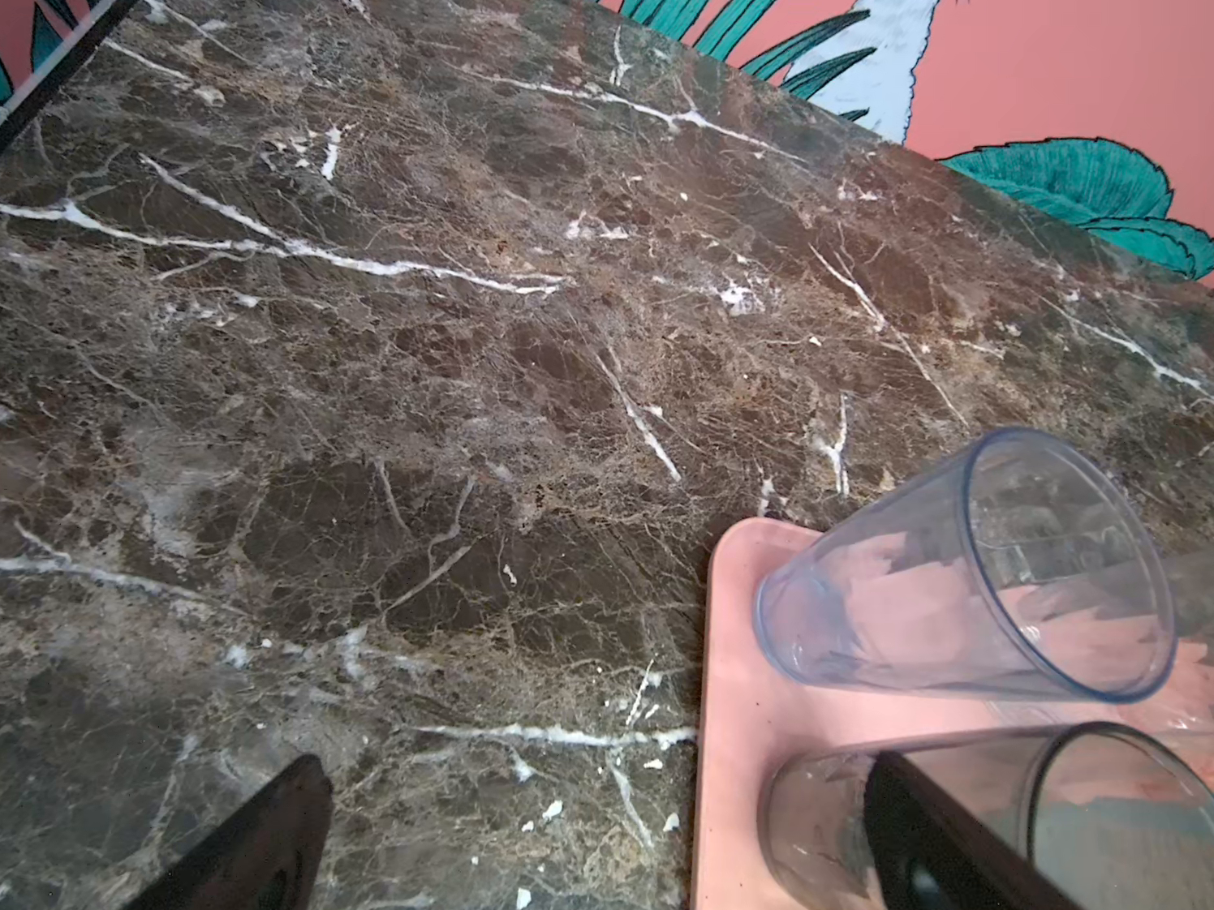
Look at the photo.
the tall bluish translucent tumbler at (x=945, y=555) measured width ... 79mm
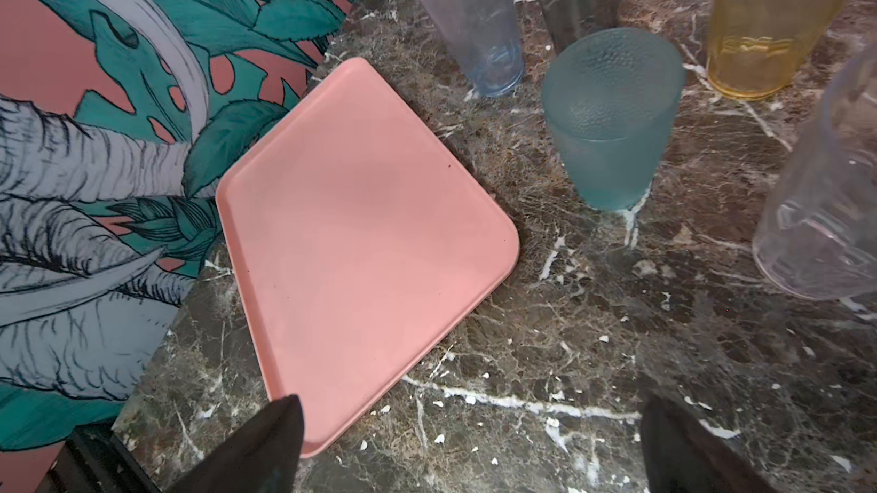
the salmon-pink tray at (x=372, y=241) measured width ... 274mm
